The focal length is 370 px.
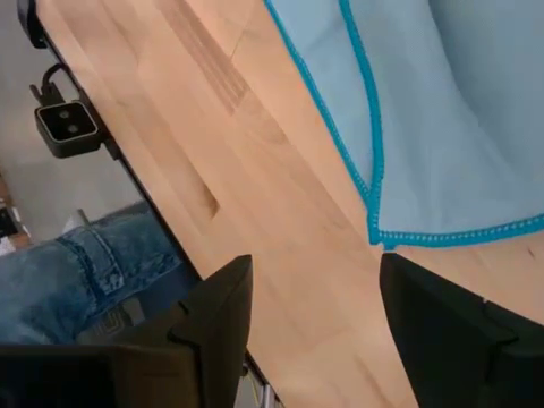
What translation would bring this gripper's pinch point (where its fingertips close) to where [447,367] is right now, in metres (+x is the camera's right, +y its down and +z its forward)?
(0.022, 0.013, -0.039)

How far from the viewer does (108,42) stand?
0.319m

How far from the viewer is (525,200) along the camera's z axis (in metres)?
0.136

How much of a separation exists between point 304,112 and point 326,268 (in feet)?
0.308

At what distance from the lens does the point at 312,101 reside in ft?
0.623

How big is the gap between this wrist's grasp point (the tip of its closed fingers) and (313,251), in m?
0.119

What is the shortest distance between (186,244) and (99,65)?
0.187 meters

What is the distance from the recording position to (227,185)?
0.267 metres

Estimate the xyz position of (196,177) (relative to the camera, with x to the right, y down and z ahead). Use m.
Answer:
(-0.060, -0.021, 0.293)

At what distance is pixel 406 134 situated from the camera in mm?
161

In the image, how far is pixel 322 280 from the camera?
0.230m

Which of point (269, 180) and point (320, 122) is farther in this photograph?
point (269, 180)

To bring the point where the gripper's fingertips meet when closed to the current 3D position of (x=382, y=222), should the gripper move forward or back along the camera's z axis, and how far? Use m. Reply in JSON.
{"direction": "forward", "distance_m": 0.075}

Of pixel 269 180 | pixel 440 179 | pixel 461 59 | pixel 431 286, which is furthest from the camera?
pixel 269 180

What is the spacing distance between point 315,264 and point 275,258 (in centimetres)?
3.6

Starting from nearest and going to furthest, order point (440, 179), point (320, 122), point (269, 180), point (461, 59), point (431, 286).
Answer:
point (431, 286), point (461, 59), point (440, 179), point (320, 122), point (269, 180)

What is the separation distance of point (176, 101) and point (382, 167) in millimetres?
172

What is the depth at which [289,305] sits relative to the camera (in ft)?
0.866

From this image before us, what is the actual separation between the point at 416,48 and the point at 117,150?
319mm

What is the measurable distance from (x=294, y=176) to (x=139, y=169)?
20.3 cm

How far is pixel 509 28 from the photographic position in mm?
123

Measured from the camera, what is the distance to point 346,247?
0.680 feet

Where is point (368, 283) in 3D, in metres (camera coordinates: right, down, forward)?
(0.055, 0.045, 0.205)

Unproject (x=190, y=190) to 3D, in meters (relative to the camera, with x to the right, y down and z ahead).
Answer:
(-0.067, -0.011, 0.305)

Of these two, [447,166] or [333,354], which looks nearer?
[447,166]

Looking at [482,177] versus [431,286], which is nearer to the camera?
[431,286]

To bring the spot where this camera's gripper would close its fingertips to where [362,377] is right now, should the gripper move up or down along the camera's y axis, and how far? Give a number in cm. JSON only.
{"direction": "down", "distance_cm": 9.4}
